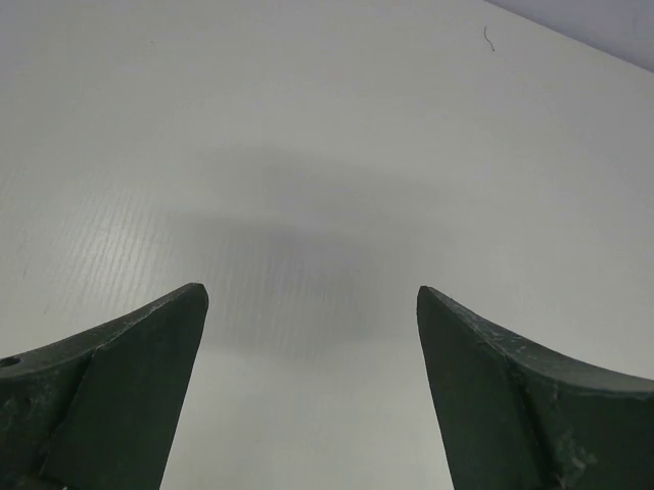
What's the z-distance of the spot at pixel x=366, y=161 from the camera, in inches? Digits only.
13.1
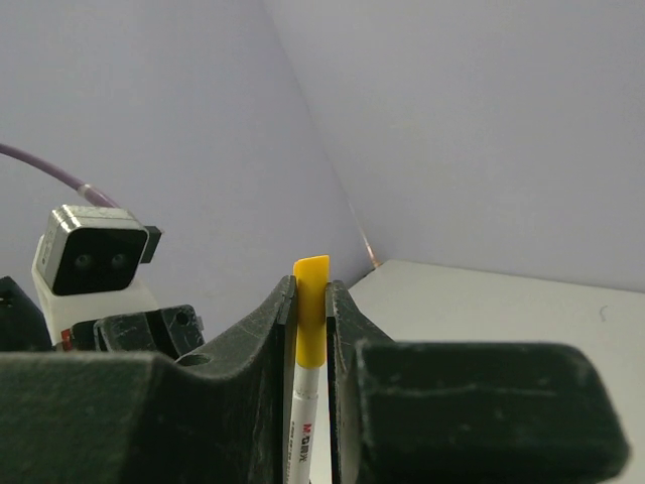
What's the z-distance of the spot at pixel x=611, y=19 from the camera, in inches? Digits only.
16.4
